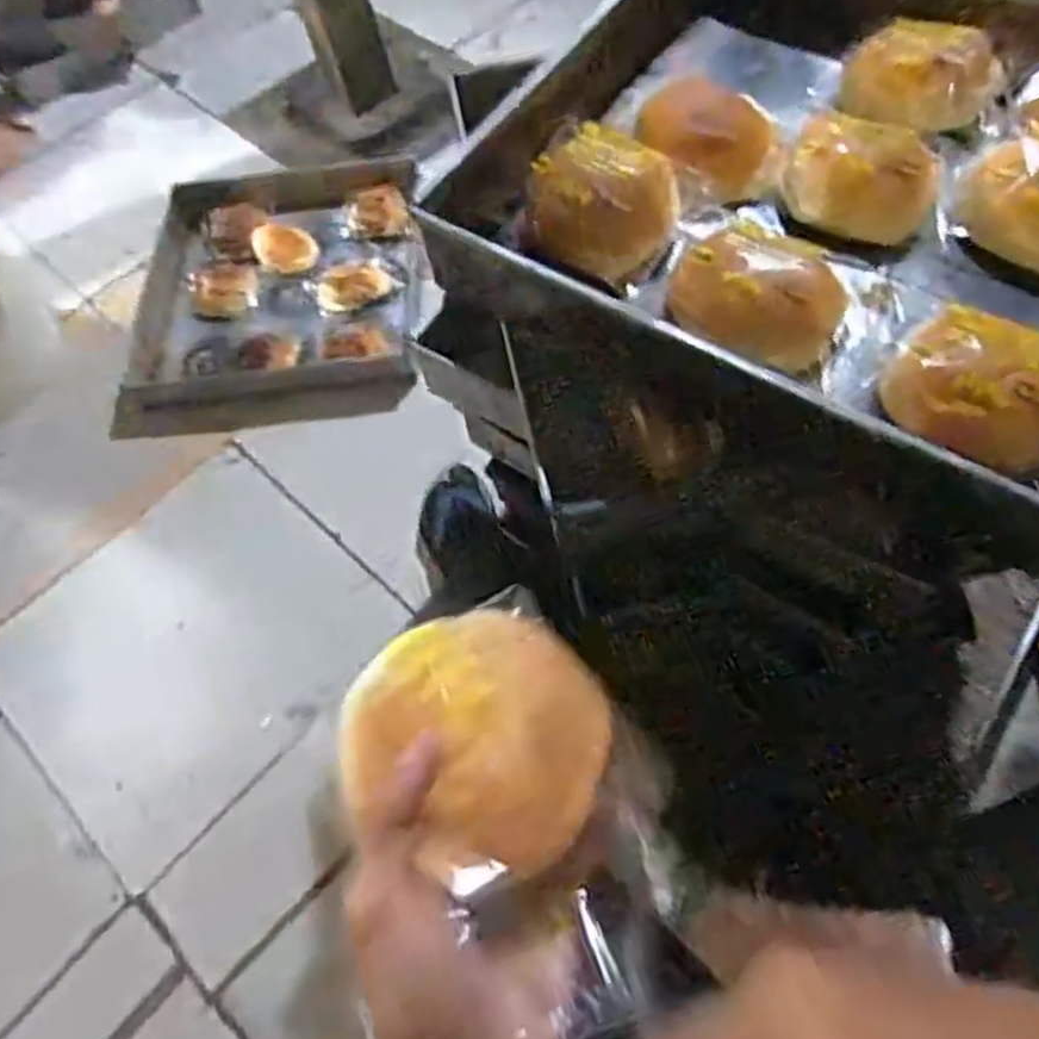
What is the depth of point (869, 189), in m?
0.549
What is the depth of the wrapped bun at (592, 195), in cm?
55.0
